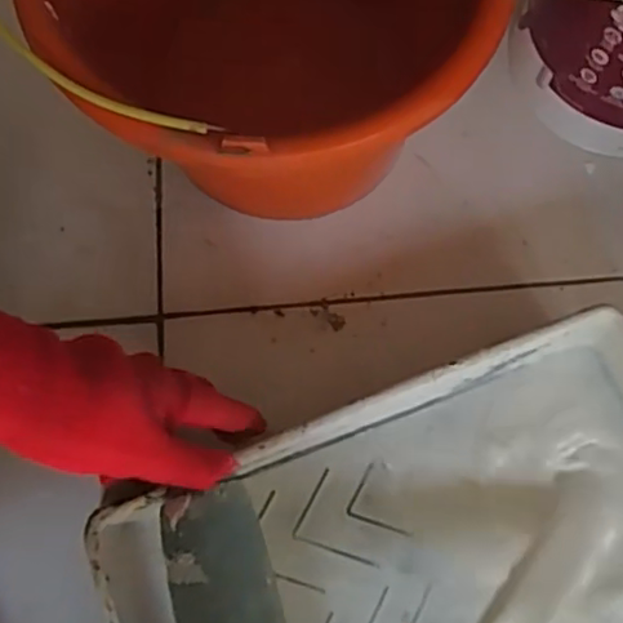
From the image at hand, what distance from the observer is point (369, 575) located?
1.529ft

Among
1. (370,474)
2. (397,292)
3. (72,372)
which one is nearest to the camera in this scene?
(72,372)

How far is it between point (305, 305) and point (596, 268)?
0.220 m

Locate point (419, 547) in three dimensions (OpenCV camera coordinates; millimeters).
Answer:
(69, 144, 470)

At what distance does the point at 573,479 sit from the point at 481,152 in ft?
0.828

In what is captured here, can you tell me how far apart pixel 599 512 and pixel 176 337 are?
31.0 centimetres

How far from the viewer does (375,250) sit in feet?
1.797

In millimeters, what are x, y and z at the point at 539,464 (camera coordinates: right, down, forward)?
(149, 97, 479)

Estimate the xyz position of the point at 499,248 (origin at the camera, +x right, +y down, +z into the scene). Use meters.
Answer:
(0.144, -0.050, 0.546)

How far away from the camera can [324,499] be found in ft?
1.555

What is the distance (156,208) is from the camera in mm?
559

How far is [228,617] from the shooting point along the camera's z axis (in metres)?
0.405

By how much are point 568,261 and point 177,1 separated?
35.2cm

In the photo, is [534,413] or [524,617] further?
[534,413]

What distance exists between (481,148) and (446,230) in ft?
0.249

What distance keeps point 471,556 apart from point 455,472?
50mm

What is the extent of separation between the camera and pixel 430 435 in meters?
0.485

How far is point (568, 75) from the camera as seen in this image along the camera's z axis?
0.500m

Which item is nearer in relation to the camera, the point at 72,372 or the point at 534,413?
the point at 72,372

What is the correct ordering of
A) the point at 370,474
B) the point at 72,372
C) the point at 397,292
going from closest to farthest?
the point at 72,372
the point at 370,474
the point at 397,292

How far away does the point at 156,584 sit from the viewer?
0.465 metres

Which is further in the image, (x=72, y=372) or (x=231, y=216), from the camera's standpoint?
(x=231, y=216)

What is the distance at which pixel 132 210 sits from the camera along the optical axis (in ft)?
1.840
